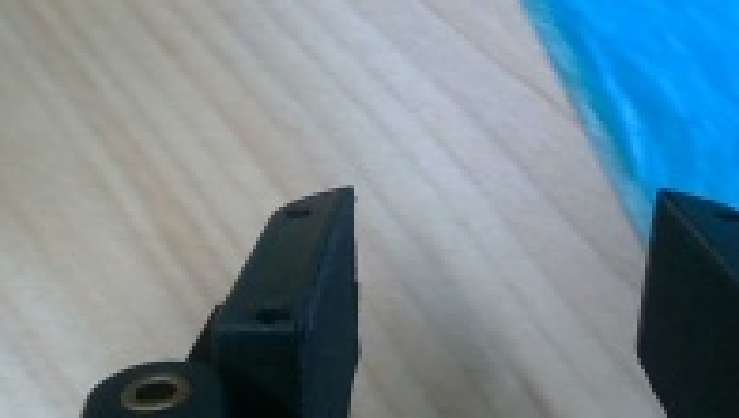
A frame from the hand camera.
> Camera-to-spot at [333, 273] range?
89 mm
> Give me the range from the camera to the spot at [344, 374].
95 mm
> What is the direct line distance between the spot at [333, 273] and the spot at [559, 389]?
61 mm
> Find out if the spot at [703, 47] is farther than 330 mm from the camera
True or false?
false
